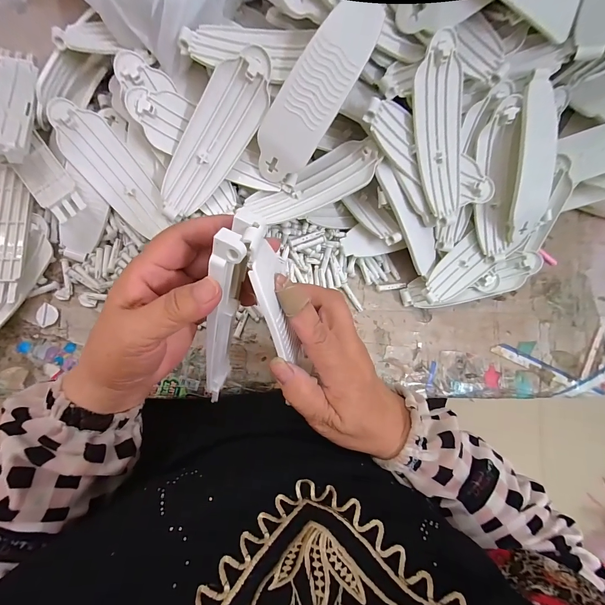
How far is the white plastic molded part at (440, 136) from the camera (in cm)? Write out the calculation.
Edge pixels: (440, 30), (440, 221)
Physical size ≈ 18.8 cm
Size in pixels = 221 − 30 = 191 px
Focal length ≈ 310 px
Depth = focal length × physical size / size in pixels = 310 × 18.8 / 191 = 30.5 cm
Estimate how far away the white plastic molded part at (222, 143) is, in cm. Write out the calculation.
Edge pixels: (261, 47), (175, 220)
Physical size ≈ 18.0 cm
Size in pixels = √((261 − 175)² + (220 − 47)²) = 193 px
Depth = focal length × physical size / size in pixels = 310 × 18.0 / 193 = 28.9 cm
